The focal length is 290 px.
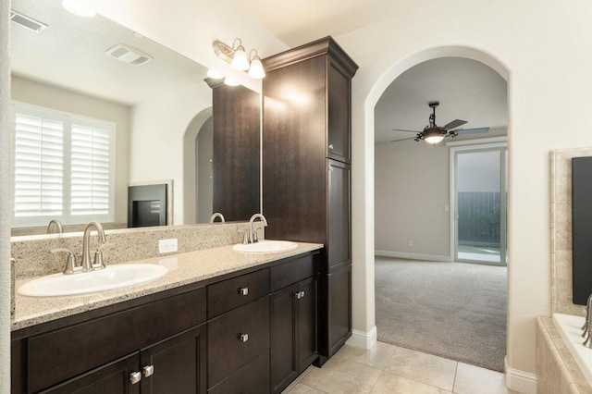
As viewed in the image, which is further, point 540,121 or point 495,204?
point 495,204

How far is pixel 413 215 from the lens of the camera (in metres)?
6.57

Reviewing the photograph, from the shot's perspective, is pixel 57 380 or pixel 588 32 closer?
pixel 57 380

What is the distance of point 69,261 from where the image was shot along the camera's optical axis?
1.31 metres

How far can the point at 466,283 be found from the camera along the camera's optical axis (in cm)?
454

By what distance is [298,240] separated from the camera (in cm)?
236

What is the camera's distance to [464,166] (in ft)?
20.0

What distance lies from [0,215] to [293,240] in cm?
195

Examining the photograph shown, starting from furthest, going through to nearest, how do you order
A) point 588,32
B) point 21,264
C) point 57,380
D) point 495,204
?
point 495,204, point 588,32, point 21,264, point 57,380

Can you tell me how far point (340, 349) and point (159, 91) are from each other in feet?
7.91

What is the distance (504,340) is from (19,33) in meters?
3.90

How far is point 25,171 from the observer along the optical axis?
1298 millimetres

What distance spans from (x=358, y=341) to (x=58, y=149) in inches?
98.7

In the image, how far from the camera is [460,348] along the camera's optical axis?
2.49 meters

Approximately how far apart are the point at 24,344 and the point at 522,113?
274 cm

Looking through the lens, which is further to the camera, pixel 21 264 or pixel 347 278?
pixel 347 278

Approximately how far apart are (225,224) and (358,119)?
145cm

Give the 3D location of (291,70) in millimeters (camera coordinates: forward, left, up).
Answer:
(2414, 34, 1041)

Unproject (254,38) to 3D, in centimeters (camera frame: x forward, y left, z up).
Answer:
(252, 35, 136)

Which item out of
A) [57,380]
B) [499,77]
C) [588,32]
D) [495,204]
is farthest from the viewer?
[495,204]

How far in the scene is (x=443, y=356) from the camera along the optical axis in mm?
2361

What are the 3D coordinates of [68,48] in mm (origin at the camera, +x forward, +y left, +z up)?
(1457, 1130, 739)

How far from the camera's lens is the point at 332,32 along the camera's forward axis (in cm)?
268
